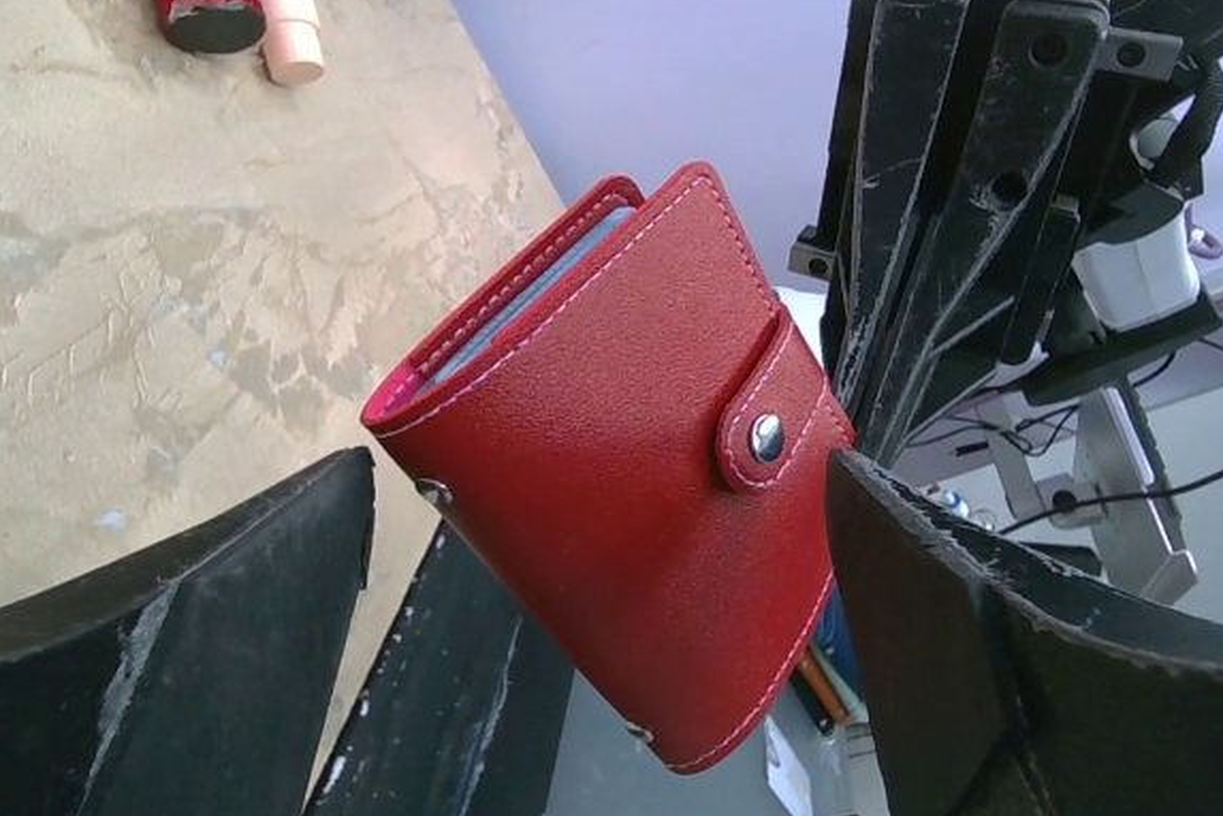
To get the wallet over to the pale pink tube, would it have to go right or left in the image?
left

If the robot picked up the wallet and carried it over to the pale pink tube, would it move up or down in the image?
up

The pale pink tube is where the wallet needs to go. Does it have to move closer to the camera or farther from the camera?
farther

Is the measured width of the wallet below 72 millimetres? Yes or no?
no

